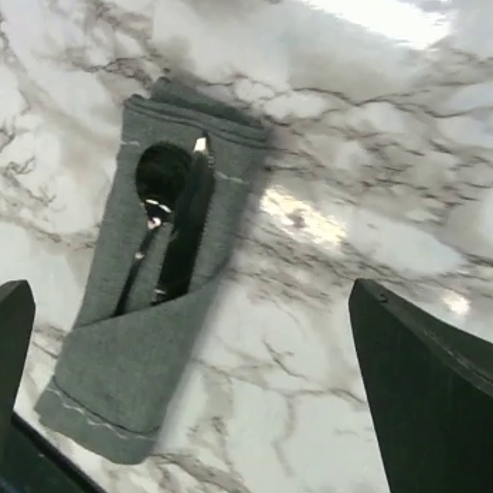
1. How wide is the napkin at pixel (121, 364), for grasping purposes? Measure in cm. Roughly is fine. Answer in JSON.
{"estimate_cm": 8}
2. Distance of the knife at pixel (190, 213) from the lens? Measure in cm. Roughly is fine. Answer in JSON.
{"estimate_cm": 32}
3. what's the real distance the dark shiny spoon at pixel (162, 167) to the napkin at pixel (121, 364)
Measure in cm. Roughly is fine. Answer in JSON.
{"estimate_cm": 13}
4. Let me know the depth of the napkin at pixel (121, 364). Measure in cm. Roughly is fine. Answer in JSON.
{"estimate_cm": 36}
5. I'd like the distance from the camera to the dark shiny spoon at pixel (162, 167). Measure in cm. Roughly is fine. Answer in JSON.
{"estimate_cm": 32}
